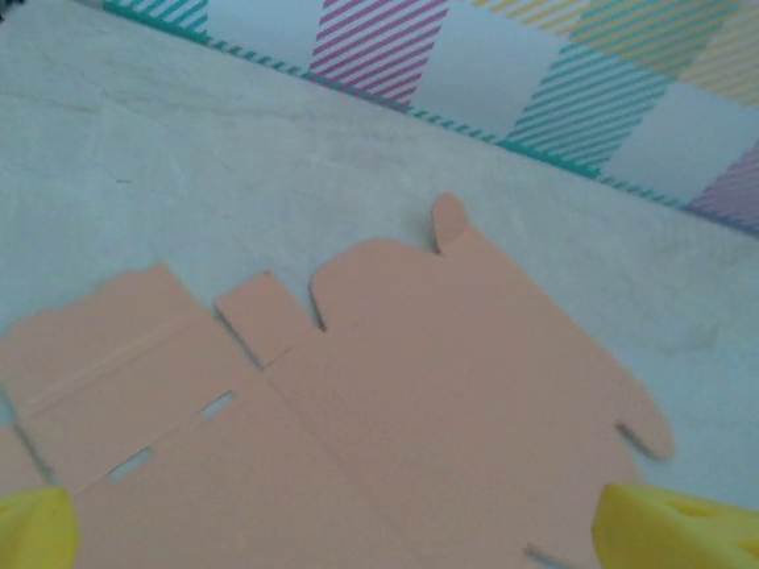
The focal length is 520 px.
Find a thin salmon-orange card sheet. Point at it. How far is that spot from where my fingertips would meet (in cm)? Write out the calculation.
Where the fingertips would meet: at (334, 513), depth ≈ 9.3 cm
Thin salmon-orange card sheet: at (414, 447), depth ≈ 25.9 cm
Ahead = object depth - fingertip depth = 25.9 - 9.3 = 16.6 cm
Right of the fingertips ≈ 4.2 cm
Down from the fingertips ≈ 3.0 cm
Distance = √(ahead² + right² + down²) = √(16.6² + 4.2² + 3.0²) = 17.4 cm
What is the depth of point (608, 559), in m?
0.090
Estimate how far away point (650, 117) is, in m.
0.396
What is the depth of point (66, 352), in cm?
24.3
